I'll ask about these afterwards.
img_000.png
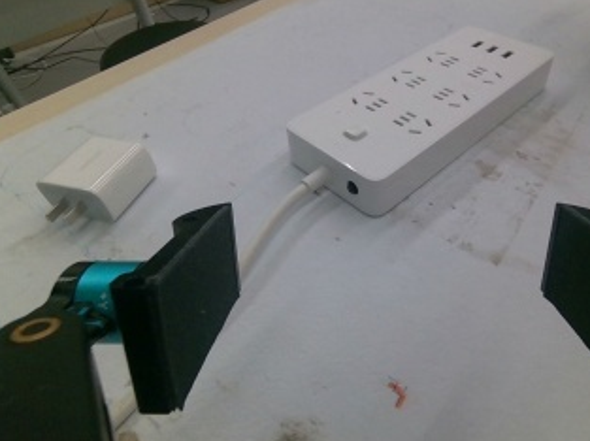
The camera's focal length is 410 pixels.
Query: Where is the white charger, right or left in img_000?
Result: left
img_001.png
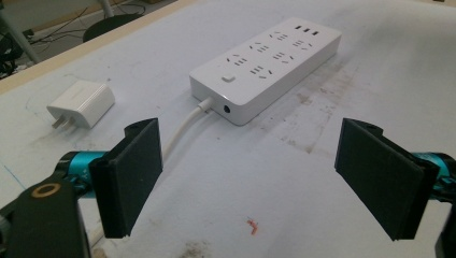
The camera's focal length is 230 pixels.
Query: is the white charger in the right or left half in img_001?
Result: left
